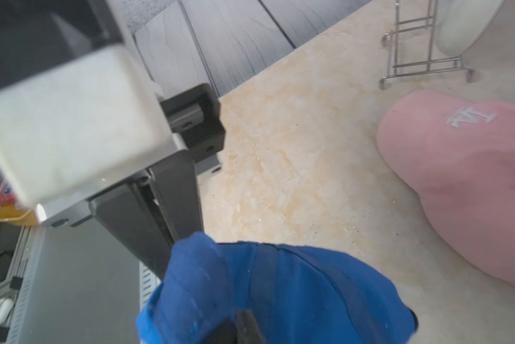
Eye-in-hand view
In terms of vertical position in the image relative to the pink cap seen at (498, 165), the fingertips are further down.
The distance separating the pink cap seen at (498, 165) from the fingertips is 313 millimeters.
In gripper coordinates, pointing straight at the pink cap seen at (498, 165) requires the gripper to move down.
